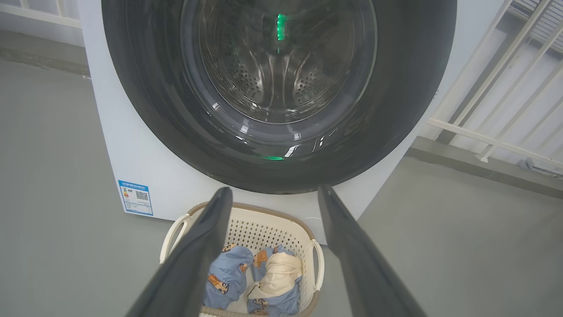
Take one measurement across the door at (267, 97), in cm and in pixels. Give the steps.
True size ~ 45.3 cm
Opposite edges: (128, 97), (433, 97)
Size in pixels = 433 - 128 = 305 px
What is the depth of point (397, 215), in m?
0.802
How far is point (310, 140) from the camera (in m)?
0.404
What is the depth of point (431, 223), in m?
0.809
